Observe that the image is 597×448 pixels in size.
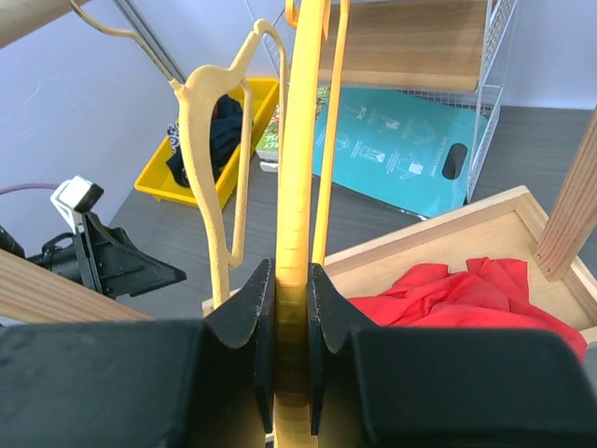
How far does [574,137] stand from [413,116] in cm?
27.5

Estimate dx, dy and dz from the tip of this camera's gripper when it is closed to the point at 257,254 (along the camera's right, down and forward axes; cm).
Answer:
(-8.0, 4.3, 57.5)

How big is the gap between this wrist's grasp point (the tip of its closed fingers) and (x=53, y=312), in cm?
28.7

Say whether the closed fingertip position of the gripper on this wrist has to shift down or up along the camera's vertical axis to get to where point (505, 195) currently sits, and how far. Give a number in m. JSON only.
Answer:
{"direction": "up", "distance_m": 0.062}

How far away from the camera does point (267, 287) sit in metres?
0.108

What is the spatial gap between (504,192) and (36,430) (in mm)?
642

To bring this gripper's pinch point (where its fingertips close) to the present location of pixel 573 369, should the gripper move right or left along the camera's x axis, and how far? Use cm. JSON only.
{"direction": "right", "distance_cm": 2.7}

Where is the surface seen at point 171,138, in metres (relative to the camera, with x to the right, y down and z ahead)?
(-0.316, -0.209, 0.895)

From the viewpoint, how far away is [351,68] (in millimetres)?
524

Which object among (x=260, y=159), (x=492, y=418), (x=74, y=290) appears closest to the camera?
(x=492, y=418)

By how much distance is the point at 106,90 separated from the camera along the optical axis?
87.1 centimetres

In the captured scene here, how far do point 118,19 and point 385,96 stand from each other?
665 millimetres

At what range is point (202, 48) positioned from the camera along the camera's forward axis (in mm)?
920

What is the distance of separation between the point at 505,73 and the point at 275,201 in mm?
493

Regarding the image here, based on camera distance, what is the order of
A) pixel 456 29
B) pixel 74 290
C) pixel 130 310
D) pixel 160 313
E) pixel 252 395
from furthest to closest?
pixel 160 313
pixel 456 29
pixel 130 310
pixel 74 290
pixel 252 395

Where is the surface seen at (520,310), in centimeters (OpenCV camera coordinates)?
(28.9, 11.4, 47.4)

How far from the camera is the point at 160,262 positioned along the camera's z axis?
0.431m

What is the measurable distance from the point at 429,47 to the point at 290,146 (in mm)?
464

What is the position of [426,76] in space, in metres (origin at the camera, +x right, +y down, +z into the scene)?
(0.163, -0.189, 0.465)

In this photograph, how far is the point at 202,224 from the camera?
81.3 centimetres

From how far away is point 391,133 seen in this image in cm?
69.6

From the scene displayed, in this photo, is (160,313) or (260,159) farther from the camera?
(260,159)

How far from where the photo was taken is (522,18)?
56.9 centimetres

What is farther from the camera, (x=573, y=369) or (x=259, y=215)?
(x=259, y=215)

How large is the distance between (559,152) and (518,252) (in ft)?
0.691

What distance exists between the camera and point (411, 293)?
20.65 inches
